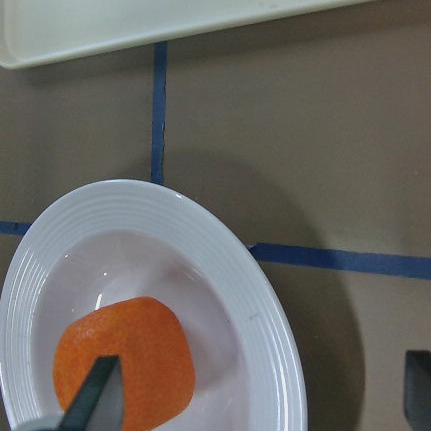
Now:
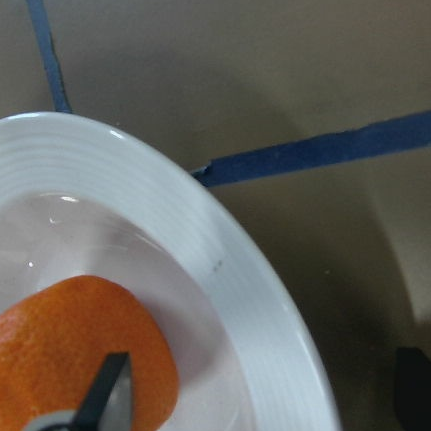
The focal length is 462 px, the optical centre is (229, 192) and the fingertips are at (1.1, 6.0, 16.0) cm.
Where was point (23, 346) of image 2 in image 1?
[113, 336]
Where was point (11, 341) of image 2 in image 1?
[105, 331]
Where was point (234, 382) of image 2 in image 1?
[234, 396]
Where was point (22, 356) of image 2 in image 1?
[111, 343]
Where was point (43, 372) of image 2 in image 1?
[124, 357]
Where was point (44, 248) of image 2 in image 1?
[113, 267]
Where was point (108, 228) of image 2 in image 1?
[170, 267]
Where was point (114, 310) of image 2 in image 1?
[169, 326]
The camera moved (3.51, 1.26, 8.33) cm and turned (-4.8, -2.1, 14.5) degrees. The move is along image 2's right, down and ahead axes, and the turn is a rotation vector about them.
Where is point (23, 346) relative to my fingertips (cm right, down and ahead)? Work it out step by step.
Match in image 1: (113, 336)
Lens distortion: small
Corrected for the turn = (113, 336) rotated by (4.8, 2.1, -14.5) degrees = (167, 315)
Shift in x = 167 - 23 = 144 px
Pixels from centre = 167 - 229 = -62 px
Depth = (focal length * move right - pixels from centre * move ahead) / shift = (462 * 3.51 - (-62) * 8.33) / 144 = (1621.62 - (-516.46)) / 144 = 2138.08 / 144 = 14.8 cm
Right of the camera = (x - centre x) * depth / focal length = (23 - 229) * 14.8 / 462 = -6.6 cm
Down from the camera = (y - centre y) * depth / focal length = (346 - 192) * 14.8 / 462 = 4.9 cm
From the fingertips = (right, down, depth) - fingertips = (-6.6, 4.9, 14.8) - (1.1, 6.0, 16.0) = (-7.7, -1.1, -1.2) cm
Would the fingertips close on that exact spot? no
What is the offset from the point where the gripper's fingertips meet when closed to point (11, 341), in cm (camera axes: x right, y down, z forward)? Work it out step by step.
Match in image 1: (105, 331)
Lens distortion: small
Corrected for the turn = (105, 331) rotated by (4.8, 2.1, -14.5) degrees = (158, 313)
Shift in x = 158 - 11 = 147 px
Pixels from centre = 158 - 229 = -71 px
Depth = (focal length * move right - pixels from centre * move ahead) / shift = (462 * 3.51 - (-71) * 8.33) / 147 = (1621.62 - (-591.43)) / 147 = 2213.05 / 147 = 15.1 cm
Right of the camera = (x - centre x) * depth / focal length = (11 - 229) * 15.1 / 462 = -7.1 cm
Down from the camera = (y - centre y) * depth / focal length = (341 - 192) * 15.1 / 462 = 4.9 cm
From the fingertips = (right, down, depth) - fingertips = (-7.1, 4.9, 15.1) - (1.1, 6.0, 16.0) = (-8.2, -1.1, -0.9) cm
Would the fingertips close on that exact spot? no
